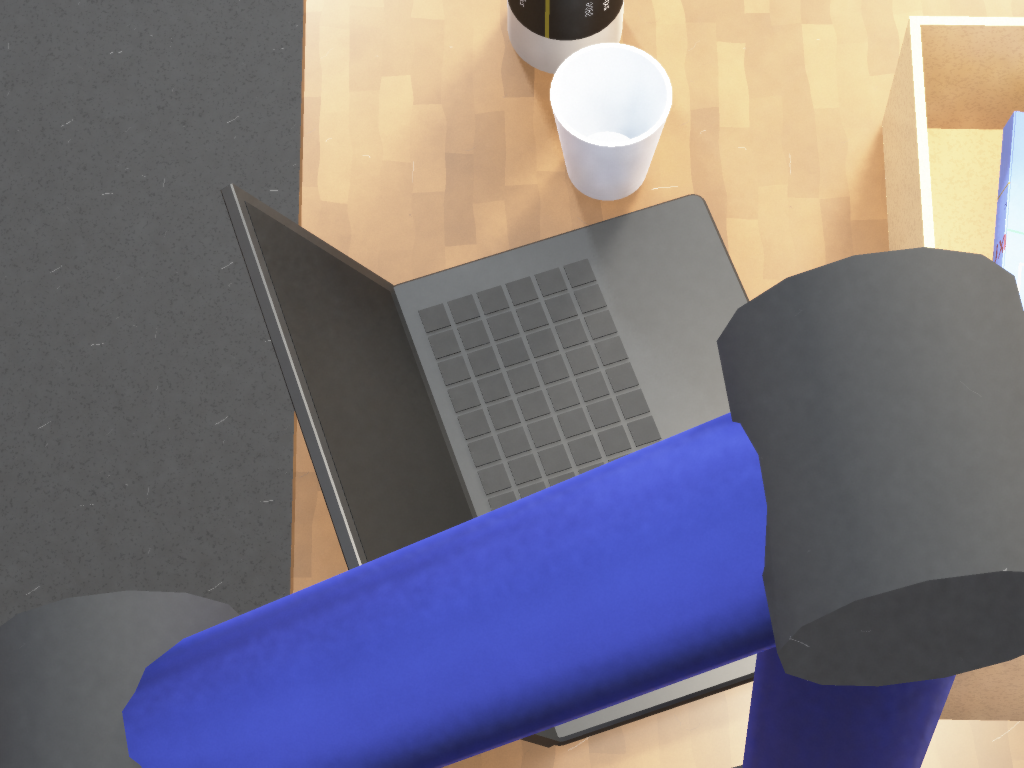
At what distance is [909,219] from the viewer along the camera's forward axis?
137.0cm

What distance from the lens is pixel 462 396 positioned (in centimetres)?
139.4

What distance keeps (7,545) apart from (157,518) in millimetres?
136

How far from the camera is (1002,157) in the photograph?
1.416 meters

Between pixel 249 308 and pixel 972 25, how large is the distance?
3.159ft

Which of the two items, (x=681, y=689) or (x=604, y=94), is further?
(x=604, y=94)

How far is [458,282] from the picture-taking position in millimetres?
1428

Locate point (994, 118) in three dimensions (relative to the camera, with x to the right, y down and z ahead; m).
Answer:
(0.308, -0.170, 1.472)

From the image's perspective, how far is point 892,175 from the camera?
1.441m

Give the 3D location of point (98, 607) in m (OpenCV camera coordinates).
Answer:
(-0.143, 0.077, 0.794)

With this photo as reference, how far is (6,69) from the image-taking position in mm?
2291

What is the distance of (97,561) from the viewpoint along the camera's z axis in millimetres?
2065

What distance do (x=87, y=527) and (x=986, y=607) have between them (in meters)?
1.519

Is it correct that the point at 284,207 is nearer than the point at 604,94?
No

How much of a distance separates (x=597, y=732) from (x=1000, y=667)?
0.760ft

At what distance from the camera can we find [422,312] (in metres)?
1.418

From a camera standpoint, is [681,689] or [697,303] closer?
[681,689]
